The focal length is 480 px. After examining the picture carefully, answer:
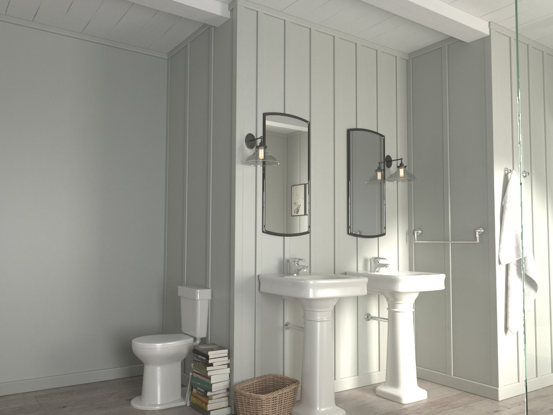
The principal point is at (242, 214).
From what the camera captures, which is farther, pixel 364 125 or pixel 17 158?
pixel 364 125

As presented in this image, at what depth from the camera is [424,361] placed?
155 inches

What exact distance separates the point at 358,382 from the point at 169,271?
175cm

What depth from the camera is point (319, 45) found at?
3658 mm

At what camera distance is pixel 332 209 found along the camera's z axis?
365 centimetres

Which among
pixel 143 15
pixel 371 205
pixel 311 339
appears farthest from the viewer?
pixel 371 205

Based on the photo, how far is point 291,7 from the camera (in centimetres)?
338

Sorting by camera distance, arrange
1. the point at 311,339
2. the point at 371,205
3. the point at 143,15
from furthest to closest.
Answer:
the point at 371,205 > the point at 143,15 > the point at 311,339

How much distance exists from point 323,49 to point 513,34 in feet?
4.92

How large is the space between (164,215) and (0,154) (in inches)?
53.4

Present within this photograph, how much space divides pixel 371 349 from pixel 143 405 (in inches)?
71.2

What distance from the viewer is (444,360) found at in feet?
12.5

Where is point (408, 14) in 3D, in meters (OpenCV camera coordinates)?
(1.13, -1.37, 3.27)

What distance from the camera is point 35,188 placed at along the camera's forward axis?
142 inches

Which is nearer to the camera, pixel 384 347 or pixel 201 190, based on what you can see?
pixel 201 190

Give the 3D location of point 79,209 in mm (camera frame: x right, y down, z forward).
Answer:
(-1298, -44, 3777)

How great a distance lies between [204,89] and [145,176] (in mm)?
946

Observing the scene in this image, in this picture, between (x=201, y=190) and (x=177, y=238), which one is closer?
(x=201, y=190)

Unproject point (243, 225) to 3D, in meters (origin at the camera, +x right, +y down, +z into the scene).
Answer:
(0.00, 0.07, 3.21)

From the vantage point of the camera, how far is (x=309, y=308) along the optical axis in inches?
119

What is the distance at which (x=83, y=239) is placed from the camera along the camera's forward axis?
3.79 m

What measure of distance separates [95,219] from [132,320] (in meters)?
0.89

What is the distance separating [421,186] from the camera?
13.3ft
